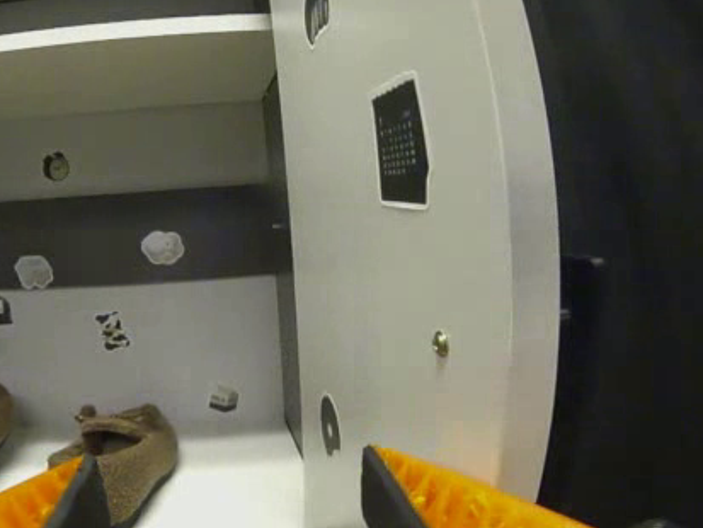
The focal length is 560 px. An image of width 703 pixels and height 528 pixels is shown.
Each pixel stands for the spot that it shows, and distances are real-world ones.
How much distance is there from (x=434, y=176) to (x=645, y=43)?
38.26 inches

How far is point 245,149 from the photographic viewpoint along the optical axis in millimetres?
638

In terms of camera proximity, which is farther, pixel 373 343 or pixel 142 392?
pixel 142 392

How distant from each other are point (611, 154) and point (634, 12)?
0.312 metres

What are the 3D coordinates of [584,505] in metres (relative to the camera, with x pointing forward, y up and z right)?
(0.963, -0.571, 0.516)

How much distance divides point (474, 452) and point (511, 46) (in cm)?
11.4

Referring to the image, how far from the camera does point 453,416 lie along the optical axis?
0.150 m

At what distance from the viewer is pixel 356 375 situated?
9.68 inches

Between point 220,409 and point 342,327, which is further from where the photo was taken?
point 220,409

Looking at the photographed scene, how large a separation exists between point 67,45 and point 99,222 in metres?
0.297

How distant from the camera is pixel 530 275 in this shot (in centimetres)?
12.0

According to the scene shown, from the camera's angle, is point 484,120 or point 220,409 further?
point 220,409

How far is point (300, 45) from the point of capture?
0.959 feet

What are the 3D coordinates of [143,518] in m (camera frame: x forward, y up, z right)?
(0.413, -0.266, -0.167)

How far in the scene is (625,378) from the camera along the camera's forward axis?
92.7 cm

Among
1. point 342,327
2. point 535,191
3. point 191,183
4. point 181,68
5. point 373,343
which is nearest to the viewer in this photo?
point 535,191

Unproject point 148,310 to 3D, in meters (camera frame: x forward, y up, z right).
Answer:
(0.623, -0.069, -0.242)

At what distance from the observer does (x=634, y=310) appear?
0.920 metres

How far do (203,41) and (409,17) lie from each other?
311 millimetres

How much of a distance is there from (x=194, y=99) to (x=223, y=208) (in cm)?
15.3

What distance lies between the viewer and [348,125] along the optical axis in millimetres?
227

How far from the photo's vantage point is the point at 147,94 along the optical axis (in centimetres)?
54.1

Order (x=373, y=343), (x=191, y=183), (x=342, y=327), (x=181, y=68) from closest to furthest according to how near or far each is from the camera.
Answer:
(x=373, y=343) < (x=342, y=327) < (x=181, y=68) < (x=191, y=183)
